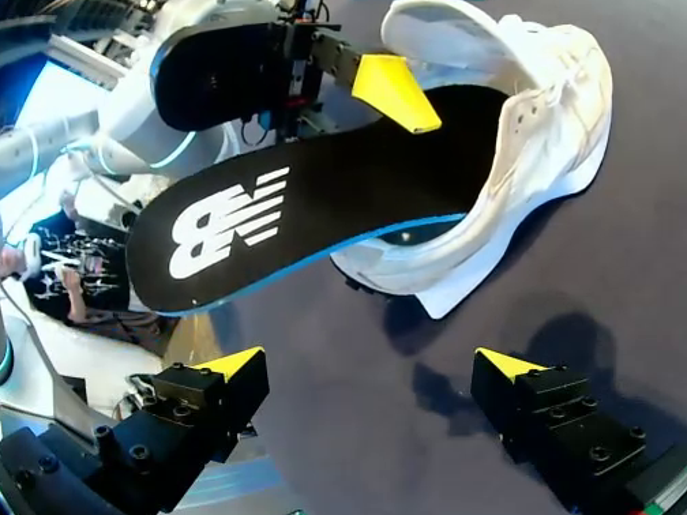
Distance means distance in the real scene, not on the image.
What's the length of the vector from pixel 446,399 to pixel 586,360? Just about 10.9 centimeters.
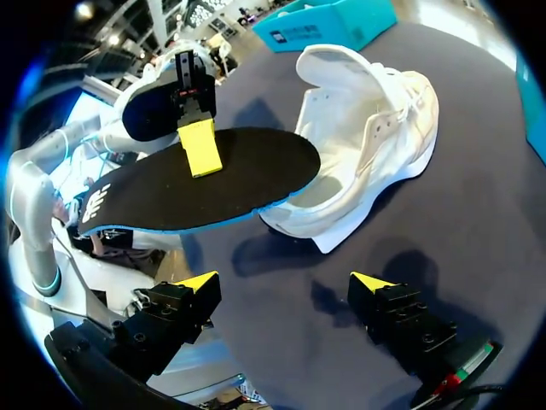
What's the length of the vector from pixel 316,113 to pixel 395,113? Just about 7.8 centimeters.
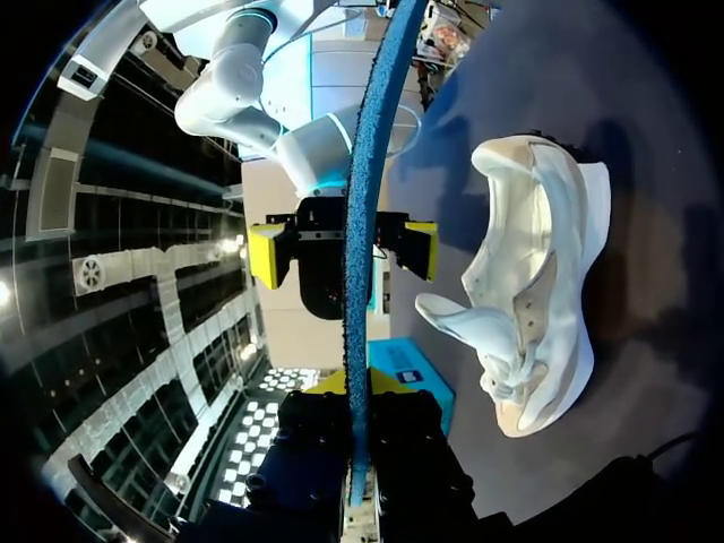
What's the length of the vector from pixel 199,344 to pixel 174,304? Just about 123.4 centimeters.
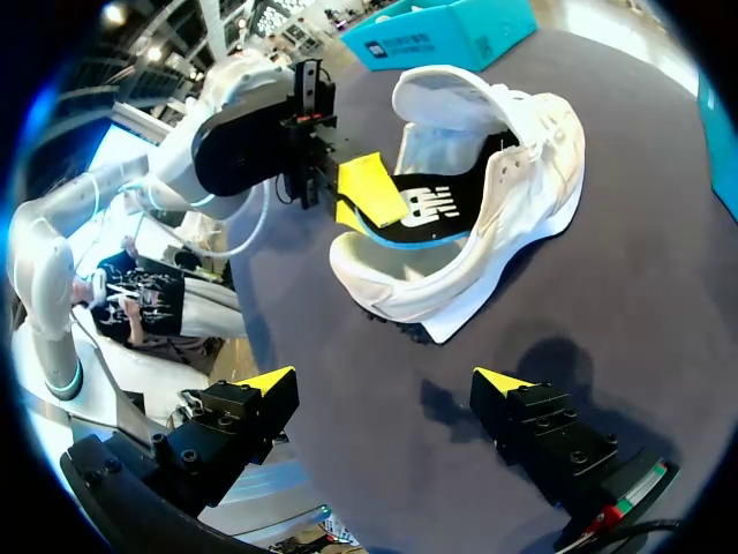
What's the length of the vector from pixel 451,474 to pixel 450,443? Just about 3.5 centimeters.
